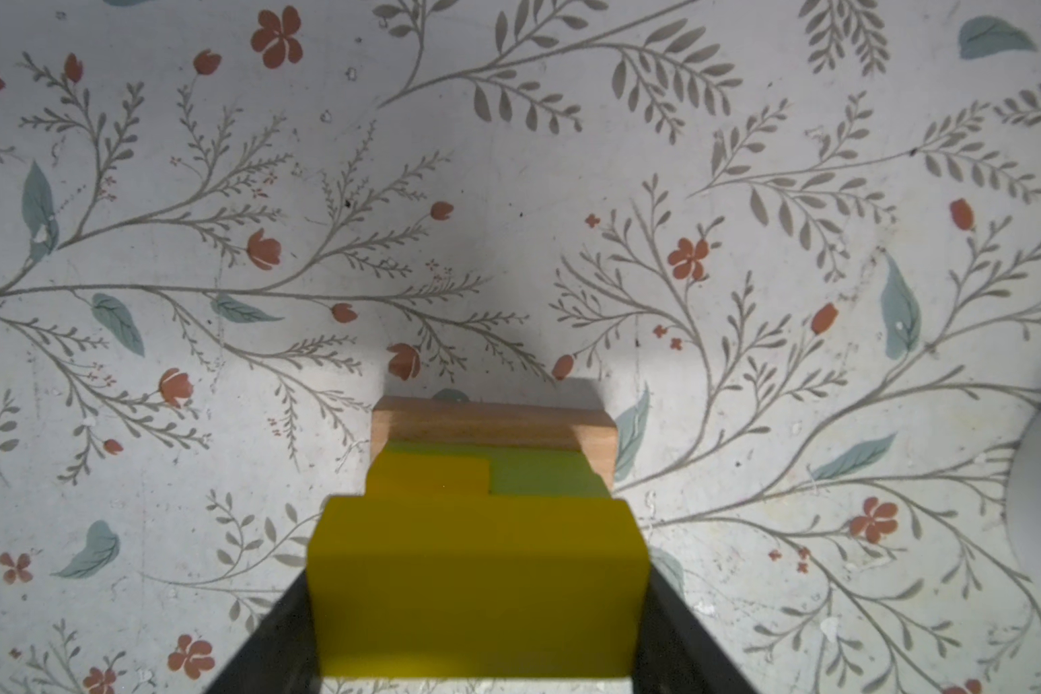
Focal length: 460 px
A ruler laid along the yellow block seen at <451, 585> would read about 6.1 centimeters.
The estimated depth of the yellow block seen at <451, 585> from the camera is 8.1 centimeters.
